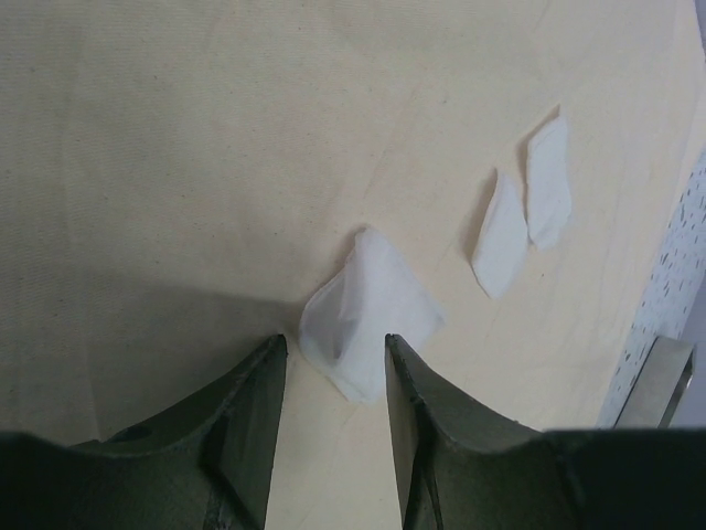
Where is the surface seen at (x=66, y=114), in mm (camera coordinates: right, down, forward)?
(-64, -34, 93)

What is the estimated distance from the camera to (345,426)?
18.9cm

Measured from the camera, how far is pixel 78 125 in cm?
9.5

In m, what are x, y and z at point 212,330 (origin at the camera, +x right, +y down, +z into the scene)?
(-0.045, 0.019, 0.132)

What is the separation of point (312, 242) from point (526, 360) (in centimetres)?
22.3

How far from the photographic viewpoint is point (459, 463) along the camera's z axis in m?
0.048

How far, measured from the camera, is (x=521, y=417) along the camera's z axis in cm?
33.5

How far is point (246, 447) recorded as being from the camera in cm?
8.8

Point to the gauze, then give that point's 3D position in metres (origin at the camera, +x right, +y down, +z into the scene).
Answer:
[364, 315], at (0.002, 0.019, 0.172)

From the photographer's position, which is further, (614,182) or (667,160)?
(667,160)

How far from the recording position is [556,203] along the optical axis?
26.4 centimetres

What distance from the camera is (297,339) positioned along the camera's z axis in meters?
0.156

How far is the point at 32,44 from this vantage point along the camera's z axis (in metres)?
0.086

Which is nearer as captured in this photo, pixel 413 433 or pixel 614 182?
pixel 413 433

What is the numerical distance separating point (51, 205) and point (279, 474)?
12.7cm

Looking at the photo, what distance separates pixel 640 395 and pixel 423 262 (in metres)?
0.597

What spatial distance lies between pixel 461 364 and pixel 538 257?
8.8 centimetres

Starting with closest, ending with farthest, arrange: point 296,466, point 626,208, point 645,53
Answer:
point 296,466 → point 645,53 → point 626,208
